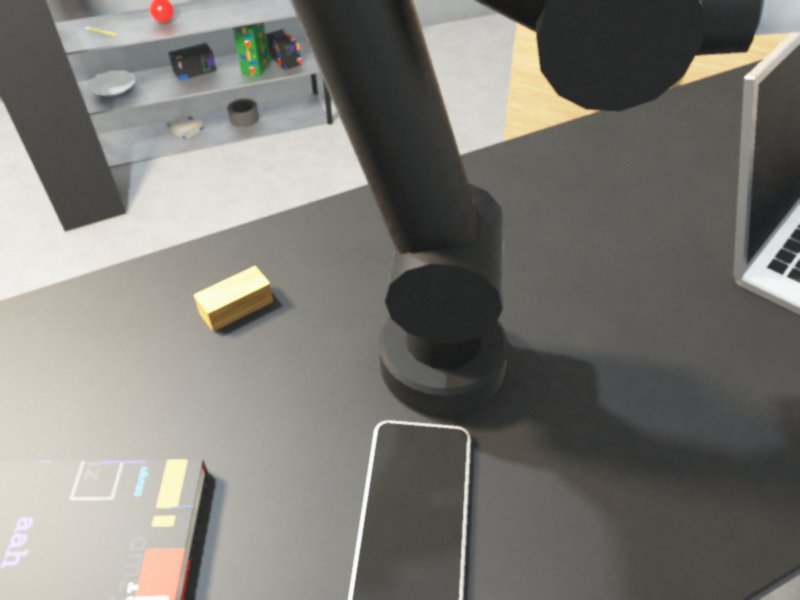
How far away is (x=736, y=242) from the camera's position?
0.654 meters

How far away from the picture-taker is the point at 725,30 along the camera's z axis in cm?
36.3

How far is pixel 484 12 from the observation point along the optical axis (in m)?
2.965

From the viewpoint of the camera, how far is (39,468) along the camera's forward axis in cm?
53.5

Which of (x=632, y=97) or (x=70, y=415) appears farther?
(x=70, y=415)

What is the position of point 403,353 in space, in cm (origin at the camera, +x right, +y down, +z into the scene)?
(0.3, 4.4, 58.6)

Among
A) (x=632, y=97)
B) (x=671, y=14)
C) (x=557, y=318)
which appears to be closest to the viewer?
(x=671, y=14)

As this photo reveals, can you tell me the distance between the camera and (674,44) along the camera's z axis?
361mm

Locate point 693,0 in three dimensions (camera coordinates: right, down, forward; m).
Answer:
(0.141, -0.144, 0.345)

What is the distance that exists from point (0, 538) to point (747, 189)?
644 mm

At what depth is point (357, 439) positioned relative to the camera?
572mm

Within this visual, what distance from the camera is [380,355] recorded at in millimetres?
591

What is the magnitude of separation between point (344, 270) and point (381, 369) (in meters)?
0.137

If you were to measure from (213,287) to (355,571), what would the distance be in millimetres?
291

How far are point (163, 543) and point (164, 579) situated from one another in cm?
2.6

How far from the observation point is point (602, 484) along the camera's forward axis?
1.779 feet

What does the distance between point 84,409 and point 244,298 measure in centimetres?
16.1

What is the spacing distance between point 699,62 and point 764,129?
80.8cm

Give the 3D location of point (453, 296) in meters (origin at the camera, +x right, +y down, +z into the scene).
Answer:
(0.037, -0.002, 0.491)

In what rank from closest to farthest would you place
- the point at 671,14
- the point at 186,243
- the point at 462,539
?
the point at 671,14, the point at 462,539, the point at 186,243

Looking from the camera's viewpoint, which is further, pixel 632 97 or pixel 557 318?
pixel 557 318

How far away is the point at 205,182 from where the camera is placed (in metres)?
2.244
